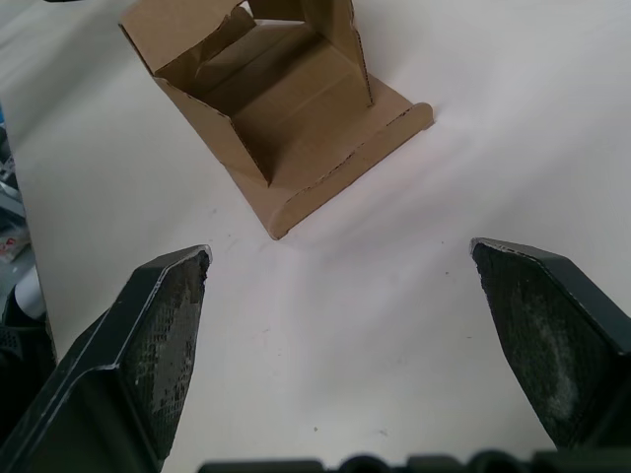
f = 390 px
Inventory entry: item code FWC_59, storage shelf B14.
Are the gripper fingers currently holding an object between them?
No, they are empty.
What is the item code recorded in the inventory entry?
FWC_59
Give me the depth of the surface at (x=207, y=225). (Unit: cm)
19.6 centimeters
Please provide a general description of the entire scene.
An open brown cardboard box rests on a plain white surface near the top of the view. Two dark gripper fingers with worn inner faces extend into the view from the left and right. Some indistinct items are visible beyond the edge of the surface at the far left.
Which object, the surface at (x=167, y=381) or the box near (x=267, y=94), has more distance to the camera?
the box near (x=267, y=94)
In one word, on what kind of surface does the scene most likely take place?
Table
